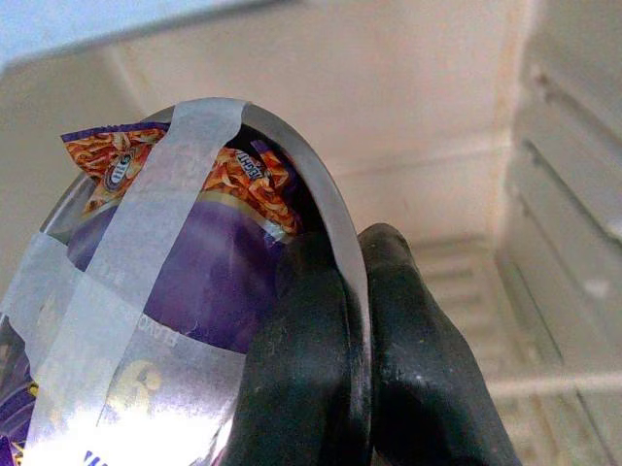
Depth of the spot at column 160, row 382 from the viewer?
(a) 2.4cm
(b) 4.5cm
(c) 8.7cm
(c)
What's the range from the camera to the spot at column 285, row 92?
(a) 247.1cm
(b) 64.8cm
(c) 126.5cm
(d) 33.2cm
(d)
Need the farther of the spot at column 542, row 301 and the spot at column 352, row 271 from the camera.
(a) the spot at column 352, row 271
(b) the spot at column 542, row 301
(b)
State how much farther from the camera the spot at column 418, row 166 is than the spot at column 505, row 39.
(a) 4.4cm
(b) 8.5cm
(b)
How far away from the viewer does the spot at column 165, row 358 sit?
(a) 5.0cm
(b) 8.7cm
(b)
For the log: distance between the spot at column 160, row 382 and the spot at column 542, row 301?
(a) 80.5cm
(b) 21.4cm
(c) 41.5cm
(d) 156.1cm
(c)
